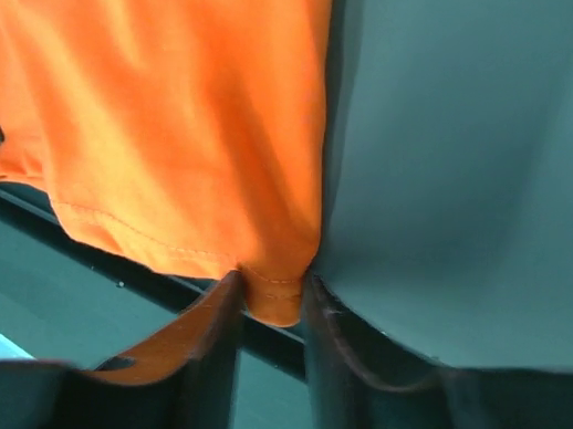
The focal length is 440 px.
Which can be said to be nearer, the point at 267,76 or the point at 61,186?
the point at 267,76

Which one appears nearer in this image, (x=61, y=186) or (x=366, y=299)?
(x=366, y=299)

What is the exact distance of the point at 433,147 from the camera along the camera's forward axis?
10.9cm

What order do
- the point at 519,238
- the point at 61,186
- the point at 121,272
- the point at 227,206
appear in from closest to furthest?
the point at 519,238 < the point at 227,206 < the point at 61,186 < the point at 121,272

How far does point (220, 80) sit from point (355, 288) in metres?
0.077

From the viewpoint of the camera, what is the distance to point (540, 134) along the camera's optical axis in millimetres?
96

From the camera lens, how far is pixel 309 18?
104mm

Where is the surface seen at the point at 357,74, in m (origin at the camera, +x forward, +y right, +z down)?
(0.110, 0.018, -0.036)

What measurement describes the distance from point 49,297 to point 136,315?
3.13 inches

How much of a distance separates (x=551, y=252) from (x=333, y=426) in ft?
0.246

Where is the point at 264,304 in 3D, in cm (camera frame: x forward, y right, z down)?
(14.4, -0.7, 3.0)

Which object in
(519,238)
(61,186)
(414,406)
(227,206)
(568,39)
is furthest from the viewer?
(61,186)

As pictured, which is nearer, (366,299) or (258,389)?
(366,299)

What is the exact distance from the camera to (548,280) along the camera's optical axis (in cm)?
10.9

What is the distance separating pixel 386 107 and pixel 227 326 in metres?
0.066

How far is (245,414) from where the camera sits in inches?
8.08

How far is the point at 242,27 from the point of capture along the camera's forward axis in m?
0.113

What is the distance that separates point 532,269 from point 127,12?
0.431 ft

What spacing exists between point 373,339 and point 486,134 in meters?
0.055

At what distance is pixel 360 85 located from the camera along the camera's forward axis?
11.1 centimetres

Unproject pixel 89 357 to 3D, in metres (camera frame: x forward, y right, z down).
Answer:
(0.266, -0.122, 0.089)

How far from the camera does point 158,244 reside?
15.3 cm

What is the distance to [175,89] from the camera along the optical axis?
12.7 centimetres
